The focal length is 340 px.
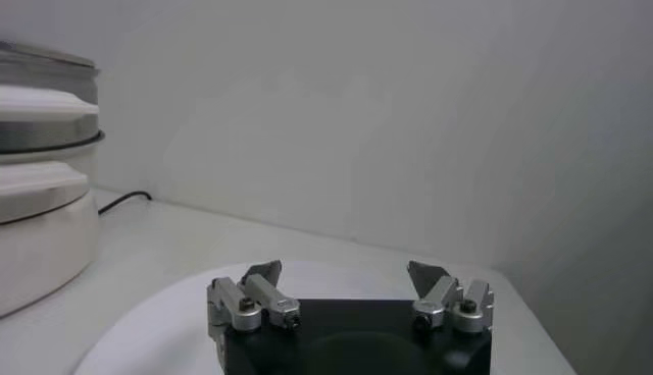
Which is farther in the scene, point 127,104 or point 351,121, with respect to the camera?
point 127,104

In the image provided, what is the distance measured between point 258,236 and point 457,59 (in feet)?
1.288

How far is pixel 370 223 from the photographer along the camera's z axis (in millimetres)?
556

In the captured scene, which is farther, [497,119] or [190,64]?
[190,64]

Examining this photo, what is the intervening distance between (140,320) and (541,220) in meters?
0.526

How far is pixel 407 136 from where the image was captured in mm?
509

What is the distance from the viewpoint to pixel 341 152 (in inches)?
21.07

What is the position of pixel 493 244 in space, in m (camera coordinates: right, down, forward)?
(0.254, 0.082, 0.524)

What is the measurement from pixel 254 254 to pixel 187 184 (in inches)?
8.80

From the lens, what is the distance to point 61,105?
0.254 metres

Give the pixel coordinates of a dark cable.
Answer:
[121, 199]

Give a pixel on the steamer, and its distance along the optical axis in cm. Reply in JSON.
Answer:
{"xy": [41, 173], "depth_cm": 26.8}

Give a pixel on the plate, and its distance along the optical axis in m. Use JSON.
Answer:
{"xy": [153, 327], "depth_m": 0.276}

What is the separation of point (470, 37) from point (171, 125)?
1.617 ft

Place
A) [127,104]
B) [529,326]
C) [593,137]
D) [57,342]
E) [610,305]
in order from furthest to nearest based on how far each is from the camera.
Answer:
[127,104]
[610,305]
[593,137]
[529,326]
[57,342]

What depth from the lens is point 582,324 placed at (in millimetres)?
532

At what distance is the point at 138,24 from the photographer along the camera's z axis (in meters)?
0.553

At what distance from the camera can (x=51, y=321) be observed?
0.970 ft

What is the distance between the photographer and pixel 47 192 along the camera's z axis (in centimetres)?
29.4

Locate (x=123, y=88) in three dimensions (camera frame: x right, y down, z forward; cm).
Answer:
(-36.0, -18.0, 58.5)
